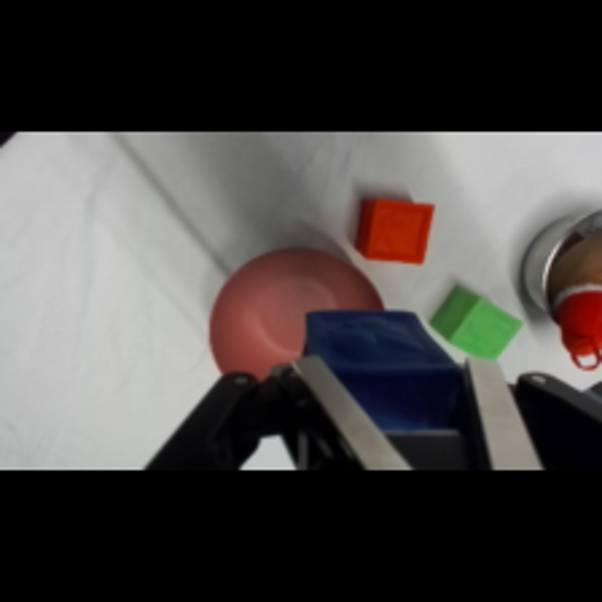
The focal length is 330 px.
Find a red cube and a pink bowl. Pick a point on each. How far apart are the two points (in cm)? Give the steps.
Red cube: pixel (396, 229), depth: about 29.7 cm
Pink bowl: pixel (275, 313), depth: about 36.3 cm
Offset in the image plane: about 14.0 cm
Depth offset = 36.3 - 29.7 = 6.6 cm
Distance = sqrt(offset in the image plane^2 + depth offset^2) = sqrt(14.0^2 + 6.6^2) = 15.5 cm
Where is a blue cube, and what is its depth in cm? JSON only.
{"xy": [382, 372], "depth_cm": 11.9}
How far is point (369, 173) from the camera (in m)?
0.328
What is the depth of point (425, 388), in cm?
11.8
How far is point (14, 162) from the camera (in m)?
0.312
